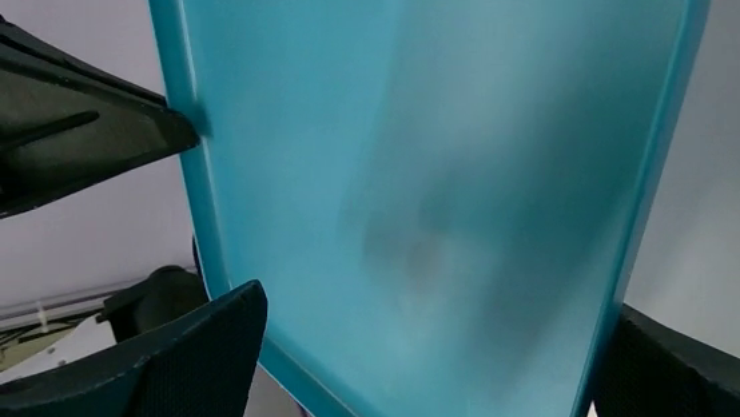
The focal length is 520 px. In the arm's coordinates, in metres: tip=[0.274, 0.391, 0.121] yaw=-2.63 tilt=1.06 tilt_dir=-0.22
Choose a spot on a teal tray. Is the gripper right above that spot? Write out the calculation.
Teal tray: at (432, 98)
Spot straight below the gripper: (423, 293)
Error right in the picture ≈ 0.011 m
Error up in the picture ≈ 0.054 m
Picture right, in the arm's axes = (cos(yaw), sin(yaw)) = (cos(-2.63), sin(-2.63)) = (-0.872, -0.490)
Picture up, in the arm's axes = (-sin(yaw), cos(yaw)) = (0.490, -0.872)
Move = error right * picture right + error up * picture up = 0.011 * (-0.872, -0.490) + 0.054 * (0.490, -0.872) = (0.017, -0.052) m
Goal = tip + move = (0.274, 0.391) + (0.017, -0.052) = (0.291, 0.339) m
Distance to move = sqrt(0.017^2 + (-0.052)^2) = 0.055 m
Lined up (within 0.02 m)? 0.055 >= 0.02, so no
